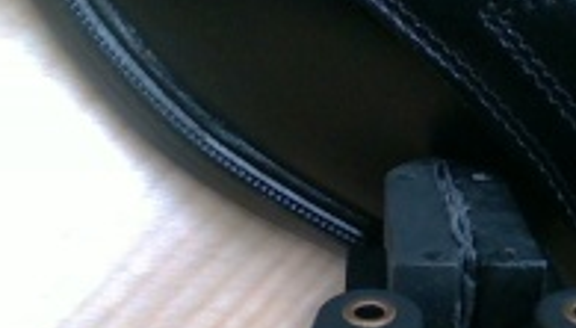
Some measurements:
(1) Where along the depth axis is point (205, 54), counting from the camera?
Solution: 4.4 in
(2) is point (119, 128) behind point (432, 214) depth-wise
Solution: yes
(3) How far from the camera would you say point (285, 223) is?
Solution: 5.0 in
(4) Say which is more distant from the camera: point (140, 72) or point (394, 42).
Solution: point (140, 72)
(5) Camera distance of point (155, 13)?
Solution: 4.4 in
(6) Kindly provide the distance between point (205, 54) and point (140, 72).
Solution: 0.5 in
